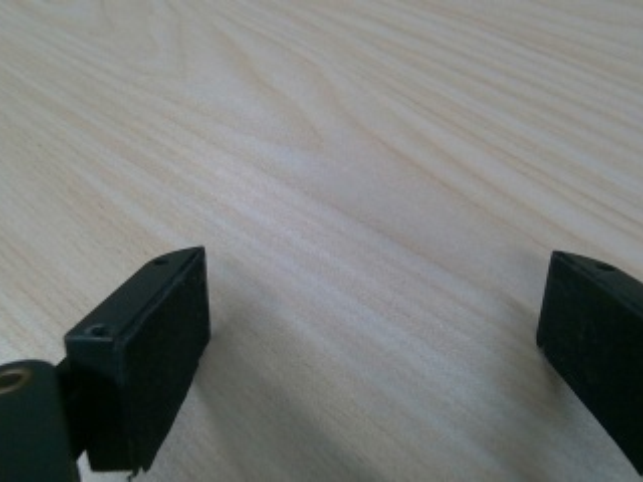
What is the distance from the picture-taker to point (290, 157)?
5.12 inches

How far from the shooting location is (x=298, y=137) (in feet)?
0.439

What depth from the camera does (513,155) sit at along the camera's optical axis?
0.422 ft

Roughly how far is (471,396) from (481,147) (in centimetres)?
7.3

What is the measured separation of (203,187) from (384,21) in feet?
0.310

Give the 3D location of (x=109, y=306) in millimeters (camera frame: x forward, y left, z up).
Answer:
(65, 31, -10)

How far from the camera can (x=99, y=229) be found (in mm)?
119

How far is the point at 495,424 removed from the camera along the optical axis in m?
0.093

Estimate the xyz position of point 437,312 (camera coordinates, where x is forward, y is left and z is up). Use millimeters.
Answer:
(106, -28, -17)

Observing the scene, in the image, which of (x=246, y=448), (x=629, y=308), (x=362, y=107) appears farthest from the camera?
(x=362, y=107)

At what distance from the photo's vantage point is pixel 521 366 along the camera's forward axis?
99 mm

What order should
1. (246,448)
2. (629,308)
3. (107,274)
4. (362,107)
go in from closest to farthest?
(629,308), (246,448), (107,274), (362,107)

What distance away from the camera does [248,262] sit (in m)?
0.113

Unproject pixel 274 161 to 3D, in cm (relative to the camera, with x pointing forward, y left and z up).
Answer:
(12.9, 1.4, 2.3)

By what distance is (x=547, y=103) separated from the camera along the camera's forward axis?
5.47 inches

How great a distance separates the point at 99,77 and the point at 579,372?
16.1cm

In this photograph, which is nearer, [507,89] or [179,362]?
[179,362]

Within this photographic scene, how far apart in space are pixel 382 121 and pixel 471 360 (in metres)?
0.076

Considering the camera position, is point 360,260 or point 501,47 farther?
point 501,47

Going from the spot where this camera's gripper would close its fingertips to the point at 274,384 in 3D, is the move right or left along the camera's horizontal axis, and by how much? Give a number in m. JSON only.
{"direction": "left", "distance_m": 0.022}

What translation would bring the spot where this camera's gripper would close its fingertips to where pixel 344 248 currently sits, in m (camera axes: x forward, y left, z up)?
(0.003, 0.005, 0.005)

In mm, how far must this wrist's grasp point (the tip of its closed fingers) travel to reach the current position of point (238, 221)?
37

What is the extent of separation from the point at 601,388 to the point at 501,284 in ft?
0.131

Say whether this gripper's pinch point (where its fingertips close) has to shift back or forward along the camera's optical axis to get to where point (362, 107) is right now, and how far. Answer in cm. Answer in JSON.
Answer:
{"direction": "forward", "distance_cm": 2.7}

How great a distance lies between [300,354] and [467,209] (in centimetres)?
6.0

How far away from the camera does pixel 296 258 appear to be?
0.114 metres
